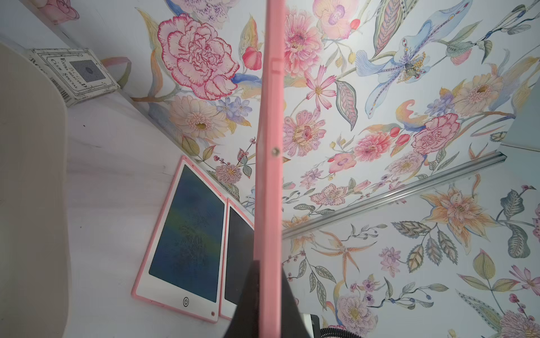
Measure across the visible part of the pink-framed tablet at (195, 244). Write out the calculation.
Actual span ≈ 27.6 cm
Endpoints: (173, 309), (215, 187)
Span in pixels = √((215 − 173)² + (309 − 187)²) = 129 px
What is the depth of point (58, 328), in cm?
13.2
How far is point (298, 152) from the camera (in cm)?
58.1
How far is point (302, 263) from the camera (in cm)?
83.1
